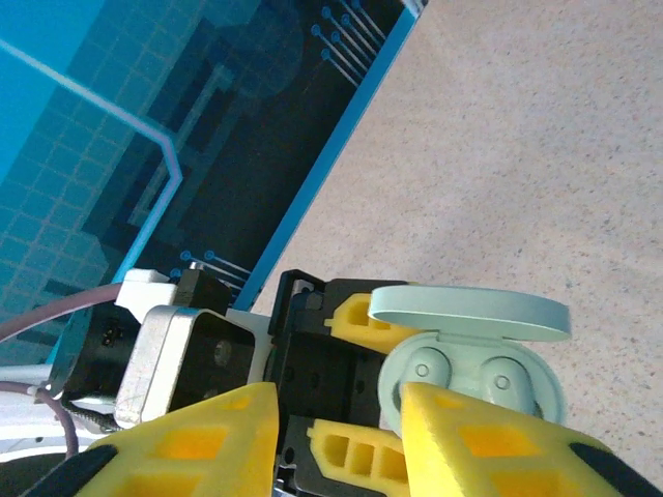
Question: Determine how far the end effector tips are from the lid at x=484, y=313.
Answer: 4.7 cm

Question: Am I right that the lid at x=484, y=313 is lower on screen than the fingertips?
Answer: no

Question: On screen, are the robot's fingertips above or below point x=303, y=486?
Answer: above

